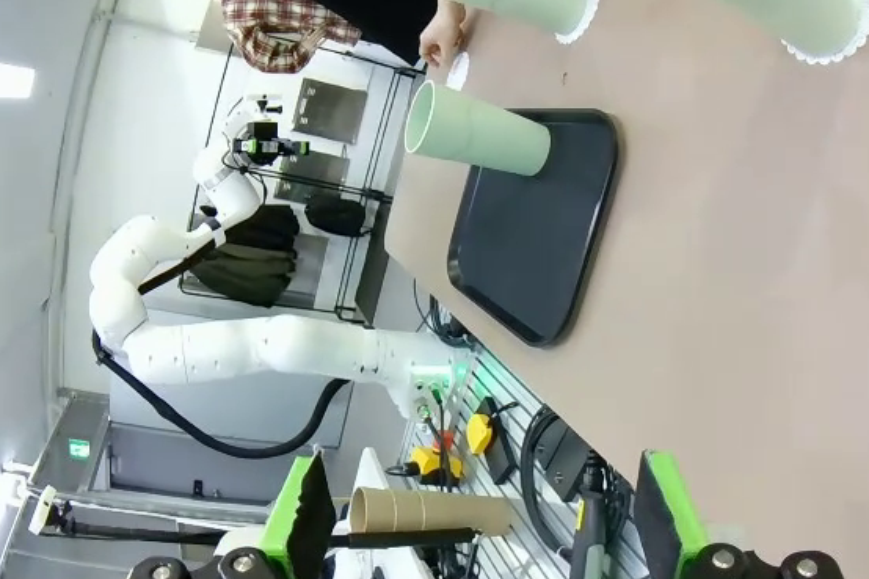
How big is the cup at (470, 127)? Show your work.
Physical size ≈ 17.0 cm
Edges: (410, 114), (549, 146)
Apparent size = √((549 - 410)² + (146 - 114)²) = 143 px
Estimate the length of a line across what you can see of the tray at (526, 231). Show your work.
Physical size ≈ 26.4 cm
Edges: (499, 322), (562, 110)
Apparent size = √((562 - 499)² + (322 - 110)²) = 221 px
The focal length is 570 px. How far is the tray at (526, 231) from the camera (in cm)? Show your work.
Distance from the camera = focal length · physical size / apparent size = 570 · 26.4 / 221 = 68.1 cm
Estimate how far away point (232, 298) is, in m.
4.18
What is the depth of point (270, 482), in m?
4.81
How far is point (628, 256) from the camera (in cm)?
50.9
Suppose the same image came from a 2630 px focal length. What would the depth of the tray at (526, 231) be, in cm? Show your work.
Distance from the camera = focal length · physical size / apparent size = 2630 · 26.4 / 221 = 314.2 cm
